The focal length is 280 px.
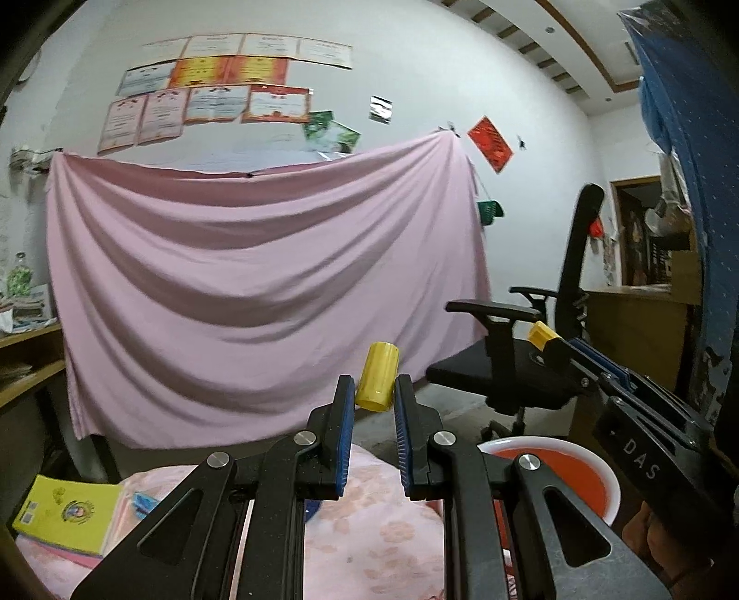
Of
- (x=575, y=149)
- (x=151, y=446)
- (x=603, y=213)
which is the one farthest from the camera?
(x=603, y=213)

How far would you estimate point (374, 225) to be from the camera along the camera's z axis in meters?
1.07

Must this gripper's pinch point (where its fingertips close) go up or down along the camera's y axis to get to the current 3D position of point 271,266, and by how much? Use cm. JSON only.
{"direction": "up", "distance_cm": 18.4}

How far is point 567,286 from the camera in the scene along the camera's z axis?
0.51 meters

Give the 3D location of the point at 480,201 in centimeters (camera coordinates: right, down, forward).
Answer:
(55.1, -55.0, 128.2)

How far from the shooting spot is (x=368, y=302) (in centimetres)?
108.5

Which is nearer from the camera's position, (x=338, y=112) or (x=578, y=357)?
(x=578, y=357)

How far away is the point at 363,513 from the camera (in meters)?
0.25

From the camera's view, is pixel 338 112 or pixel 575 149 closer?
pixel 338 112

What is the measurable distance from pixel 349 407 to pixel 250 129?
116.8cm

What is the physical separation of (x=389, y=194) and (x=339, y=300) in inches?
19.28

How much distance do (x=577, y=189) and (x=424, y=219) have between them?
83.55 inches

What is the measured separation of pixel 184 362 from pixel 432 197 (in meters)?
1.19

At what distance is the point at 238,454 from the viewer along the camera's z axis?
0.86 m

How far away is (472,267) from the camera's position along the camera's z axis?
1307 millimetres

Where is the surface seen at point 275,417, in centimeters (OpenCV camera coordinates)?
(-33.9, 37.8, 92.0)

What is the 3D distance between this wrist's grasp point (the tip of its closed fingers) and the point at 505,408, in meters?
0.61

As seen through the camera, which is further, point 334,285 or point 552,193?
point 552,193

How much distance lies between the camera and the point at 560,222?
1809 millimetres

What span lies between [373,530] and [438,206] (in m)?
1.24

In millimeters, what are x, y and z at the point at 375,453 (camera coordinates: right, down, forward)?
(21, 637, 1155)

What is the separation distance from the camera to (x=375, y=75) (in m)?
1.06

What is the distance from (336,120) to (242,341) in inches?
38.46

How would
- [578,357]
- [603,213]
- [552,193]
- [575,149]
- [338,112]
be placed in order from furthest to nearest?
[603,213], [575,149], [552,193], [338,112], [578,357]

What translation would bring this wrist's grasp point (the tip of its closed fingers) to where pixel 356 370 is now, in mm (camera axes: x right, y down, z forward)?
(-53, 190, 919)

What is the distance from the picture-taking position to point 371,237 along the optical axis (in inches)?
41.89

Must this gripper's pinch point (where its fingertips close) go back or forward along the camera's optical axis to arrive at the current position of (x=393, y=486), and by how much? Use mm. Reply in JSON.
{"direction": "forward", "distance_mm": 166}
